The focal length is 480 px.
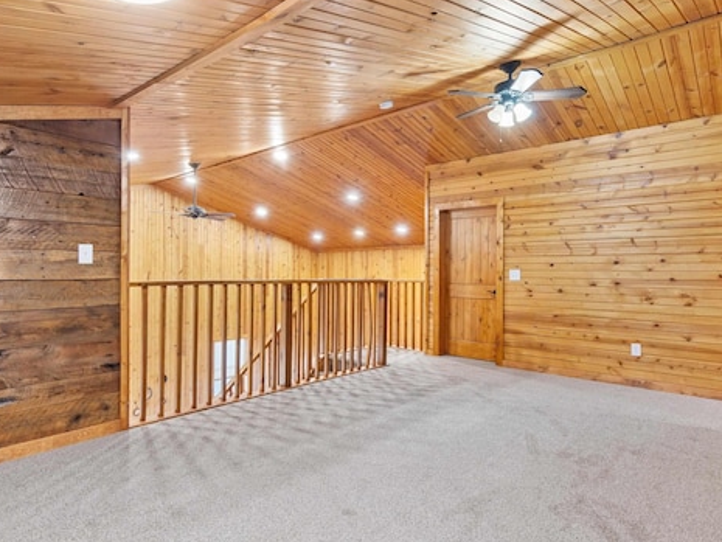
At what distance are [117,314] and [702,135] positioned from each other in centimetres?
507

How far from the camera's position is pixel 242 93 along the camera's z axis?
136 inches

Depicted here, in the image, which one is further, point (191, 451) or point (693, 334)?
point (693, 334)

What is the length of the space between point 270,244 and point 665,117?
23.7 ft

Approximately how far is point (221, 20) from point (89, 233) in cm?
170

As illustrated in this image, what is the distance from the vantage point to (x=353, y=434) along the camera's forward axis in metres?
3.25

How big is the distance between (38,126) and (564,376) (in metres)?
5.11

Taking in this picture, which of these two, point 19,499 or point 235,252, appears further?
point 235,252

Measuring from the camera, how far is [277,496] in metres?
2.33

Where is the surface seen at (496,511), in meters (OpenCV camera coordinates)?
(0.61, 1.10, 2.27)

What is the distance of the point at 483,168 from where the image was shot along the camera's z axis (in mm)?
5732

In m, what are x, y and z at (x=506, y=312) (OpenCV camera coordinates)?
(1.64, 0.47, 5.58)

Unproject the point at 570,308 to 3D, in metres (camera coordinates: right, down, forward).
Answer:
(2.16, 0.38, 5.17)

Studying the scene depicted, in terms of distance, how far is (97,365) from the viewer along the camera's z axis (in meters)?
3.07

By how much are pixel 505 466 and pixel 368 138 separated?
13.0 feet

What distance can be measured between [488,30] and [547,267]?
121 inches

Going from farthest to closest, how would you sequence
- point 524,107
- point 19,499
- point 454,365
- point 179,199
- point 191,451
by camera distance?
point 179,199 > point 454,365 > point 524,107 > point 191,451 > point 19,499

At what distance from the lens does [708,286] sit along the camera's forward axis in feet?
14.6

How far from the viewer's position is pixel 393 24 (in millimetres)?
2547

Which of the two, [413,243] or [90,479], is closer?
[90,479]

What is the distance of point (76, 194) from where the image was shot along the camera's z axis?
2965 millimetres

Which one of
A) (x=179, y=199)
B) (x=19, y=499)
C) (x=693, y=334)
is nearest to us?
(x=19, y=499)

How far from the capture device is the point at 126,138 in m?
3.20
